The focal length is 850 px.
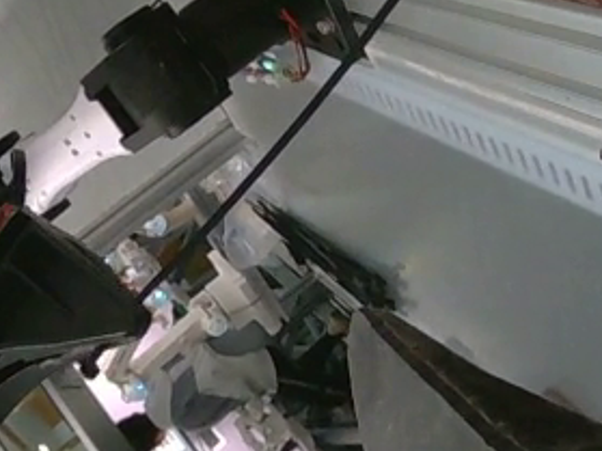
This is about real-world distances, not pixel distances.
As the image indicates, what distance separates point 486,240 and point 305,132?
0.812 feet

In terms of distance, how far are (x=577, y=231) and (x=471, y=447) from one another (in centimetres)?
43.2

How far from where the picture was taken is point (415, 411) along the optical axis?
94mm

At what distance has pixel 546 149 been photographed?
0.463 meters

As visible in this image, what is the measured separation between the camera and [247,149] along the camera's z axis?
3.417ft

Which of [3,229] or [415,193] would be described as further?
[415,193]

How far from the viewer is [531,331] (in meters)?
0.663

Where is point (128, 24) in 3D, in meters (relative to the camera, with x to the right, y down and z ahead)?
(-0.121, -0.141, 0.580)

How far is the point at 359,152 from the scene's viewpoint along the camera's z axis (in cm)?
72.2

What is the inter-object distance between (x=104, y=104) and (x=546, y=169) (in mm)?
284

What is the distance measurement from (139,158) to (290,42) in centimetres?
42.3

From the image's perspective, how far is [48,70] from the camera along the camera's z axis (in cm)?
89.6

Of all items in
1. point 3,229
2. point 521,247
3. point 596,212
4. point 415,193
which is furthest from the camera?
point 415,193

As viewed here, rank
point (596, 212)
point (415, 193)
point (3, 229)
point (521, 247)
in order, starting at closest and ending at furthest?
1. point (3, 229)
2. point (596, 212)
3. point (521, 247)
4. point (415, 193)

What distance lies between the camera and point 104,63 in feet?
1.838

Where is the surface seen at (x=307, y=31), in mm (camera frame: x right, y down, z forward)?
(3, -137, 602)

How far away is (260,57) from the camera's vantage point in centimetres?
62.8

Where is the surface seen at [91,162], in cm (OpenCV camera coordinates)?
(-15.3, -4.6, 60.6)

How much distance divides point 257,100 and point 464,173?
341mm

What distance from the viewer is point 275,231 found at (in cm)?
118.2

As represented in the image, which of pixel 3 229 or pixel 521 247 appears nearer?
pixel 3 229

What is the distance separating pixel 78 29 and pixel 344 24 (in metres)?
0.439
